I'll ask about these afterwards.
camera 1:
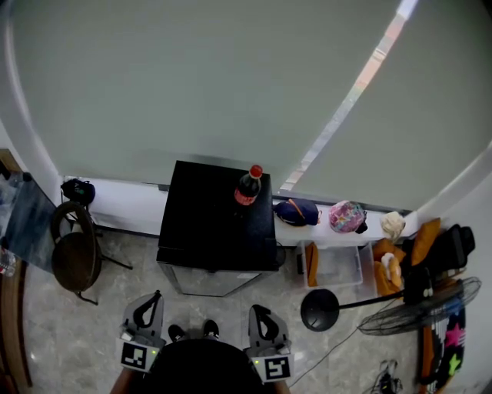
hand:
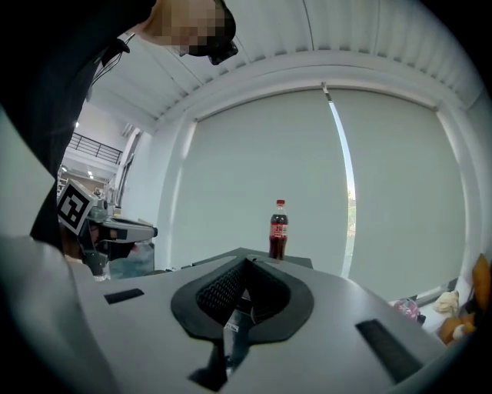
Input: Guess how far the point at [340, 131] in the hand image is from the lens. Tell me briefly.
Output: That's 67.7 centimetres.
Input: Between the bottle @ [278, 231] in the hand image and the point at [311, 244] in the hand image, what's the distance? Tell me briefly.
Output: ~49.1 centimetres
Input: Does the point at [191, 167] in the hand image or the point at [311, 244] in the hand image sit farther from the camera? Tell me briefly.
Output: My answer is the point at [191, 167] in the hand image.
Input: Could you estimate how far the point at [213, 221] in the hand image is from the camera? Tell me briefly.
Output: It's 99.5 centimetres away.
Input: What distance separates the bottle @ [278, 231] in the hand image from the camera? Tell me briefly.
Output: The depth is 34.2 centimetres.
